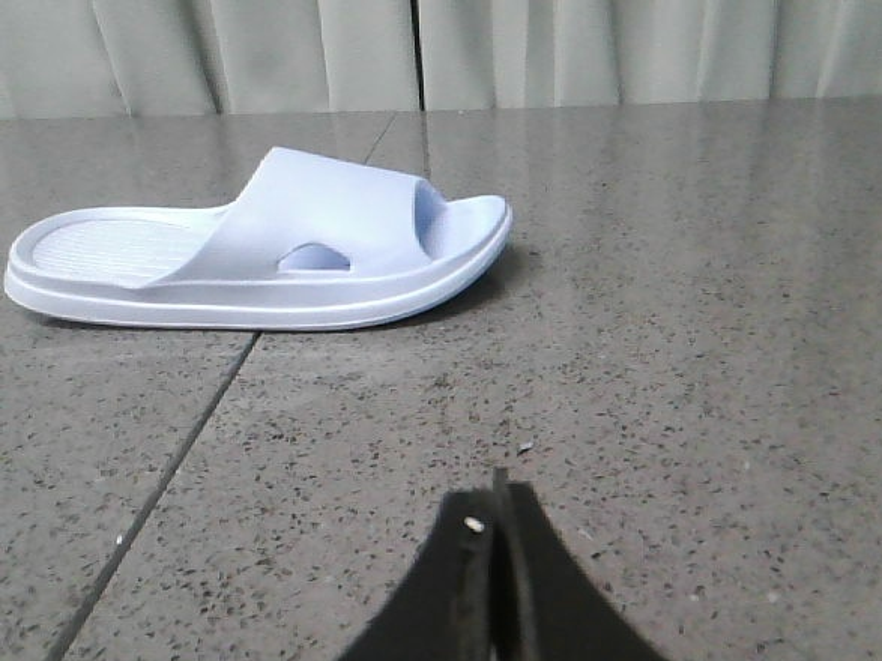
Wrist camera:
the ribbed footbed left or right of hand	left
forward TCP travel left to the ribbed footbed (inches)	9.7
